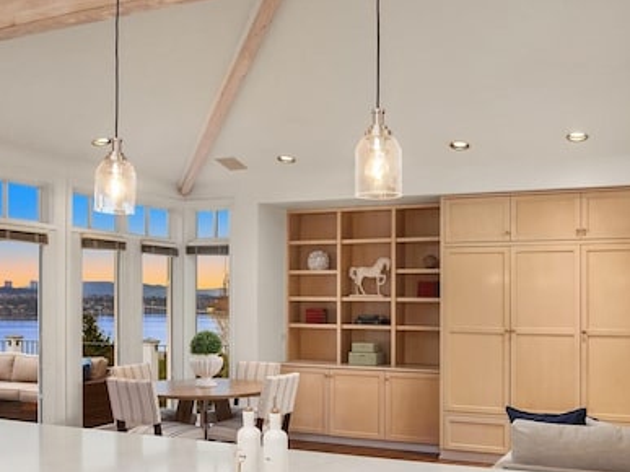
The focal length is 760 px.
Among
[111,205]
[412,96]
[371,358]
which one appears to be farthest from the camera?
[371,358]

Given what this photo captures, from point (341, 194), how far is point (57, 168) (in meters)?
2.51

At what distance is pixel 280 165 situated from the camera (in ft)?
24.2

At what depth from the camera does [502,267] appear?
6.63 m

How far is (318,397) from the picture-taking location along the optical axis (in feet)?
24.6

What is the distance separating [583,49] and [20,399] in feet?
16.3

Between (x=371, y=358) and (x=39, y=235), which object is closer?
(x=39, y=235)

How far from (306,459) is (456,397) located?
4.29m

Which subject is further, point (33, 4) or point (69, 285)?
point (69, 285)

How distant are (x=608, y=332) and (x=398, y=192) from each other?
14.5 ft

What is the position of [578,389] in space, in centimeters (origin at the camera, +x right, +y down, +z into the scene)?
(222, 130, 626)

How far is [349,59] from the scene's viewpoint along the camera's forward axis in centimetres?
579

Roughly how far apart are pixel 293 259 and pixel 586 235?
10.3ft

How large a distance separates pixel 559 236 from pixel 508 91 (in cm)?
143

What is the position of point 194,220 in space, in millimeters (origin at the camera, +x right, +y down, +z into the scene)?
(-1283, -162, 8218)

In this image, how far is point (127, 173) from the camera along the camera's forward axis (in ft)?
9.03

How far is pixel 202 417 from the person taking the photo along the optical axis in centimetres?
595

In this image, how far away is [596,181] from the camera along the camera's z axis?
6.21 metres

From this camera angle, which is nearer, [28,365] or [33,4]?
[33,4]

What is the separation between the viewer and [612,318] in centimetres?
619

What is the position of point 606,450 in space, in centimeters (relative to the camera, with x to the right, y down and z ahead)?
(126, 93, 321)

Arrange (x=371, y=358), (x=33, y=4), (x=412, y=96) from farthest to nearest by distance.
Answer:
(x=371, y=358) → (x=412, y=96) → (x=33, y=4)

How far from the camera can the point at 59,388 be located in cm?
633
